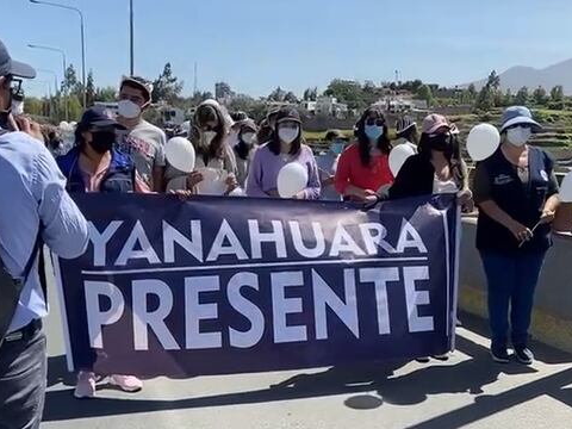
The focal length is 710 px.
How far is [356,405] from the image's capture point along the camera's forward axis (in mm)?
4462

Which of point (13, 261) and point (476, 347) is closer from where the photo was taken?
point (13, 261)

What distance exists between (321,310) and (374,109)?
1848mm

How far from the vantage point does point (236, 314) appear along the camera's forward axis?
4524 mm

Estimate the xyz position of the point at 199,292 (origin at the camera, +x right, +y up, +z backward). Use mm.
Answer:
(-542, -490, -4467)

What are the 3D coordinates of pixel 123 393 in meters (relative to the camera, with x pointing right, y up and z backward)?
(-1.05, -1.16, -4.60)

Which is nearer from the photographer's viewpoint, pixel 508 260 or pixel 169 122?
pixel 508 260

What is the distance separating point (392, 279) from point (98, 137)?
216 centimetres

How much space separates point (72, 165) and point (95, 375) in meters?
1.38

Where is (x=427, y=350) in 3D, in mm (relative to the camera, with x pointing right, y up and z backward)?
(974, -941, -4924)

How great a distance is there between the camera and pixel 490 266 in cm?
519

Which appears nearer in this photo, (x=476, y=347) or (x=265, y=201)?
(x=265, y=201)

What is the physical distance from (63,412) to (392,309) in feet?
7.23

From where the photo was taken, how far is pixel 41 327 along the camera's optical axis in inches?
91.5

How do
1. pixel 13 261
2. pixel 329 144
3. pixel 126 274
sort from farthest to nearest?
pixel 329 144
pixel 126 274
pixel 13 261

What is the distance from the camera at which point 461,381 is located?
488cm

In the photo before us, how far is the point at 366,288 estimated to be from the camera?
15.7ft

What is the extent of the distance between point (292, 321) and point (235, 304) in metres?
0.39

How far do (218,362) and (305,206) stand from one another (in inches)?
46.8

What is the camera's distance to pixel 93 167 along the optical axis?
15.1ft

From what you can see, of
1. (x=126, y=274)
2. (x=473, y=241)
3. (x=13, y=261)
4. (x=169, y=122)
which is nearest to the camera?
(x=13, y=261)

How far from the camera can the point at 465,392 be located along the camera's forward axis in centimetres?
467

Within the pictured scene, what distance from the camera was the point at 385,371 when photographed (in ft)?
16.7
